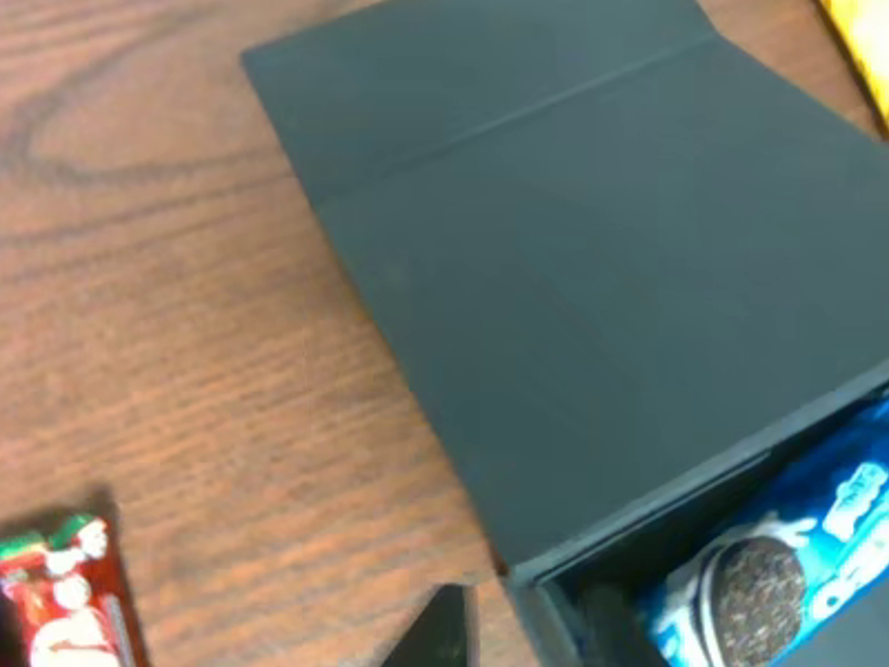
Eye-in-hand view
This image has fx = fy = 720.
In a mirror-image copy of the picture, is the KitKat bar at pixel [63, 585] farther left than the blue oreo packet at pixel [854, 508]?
no
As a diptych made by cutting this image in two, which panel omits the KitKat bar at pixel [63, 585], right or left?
right
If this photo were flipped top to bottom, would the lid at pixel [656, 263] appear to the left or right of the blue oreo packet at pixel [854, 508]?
left
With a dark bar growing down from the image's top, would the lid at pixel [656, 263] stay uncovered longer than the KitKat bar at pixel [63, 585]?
no
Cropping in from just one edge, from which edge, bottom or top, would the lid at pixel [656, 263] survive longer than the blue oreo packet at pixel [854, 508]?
bottom
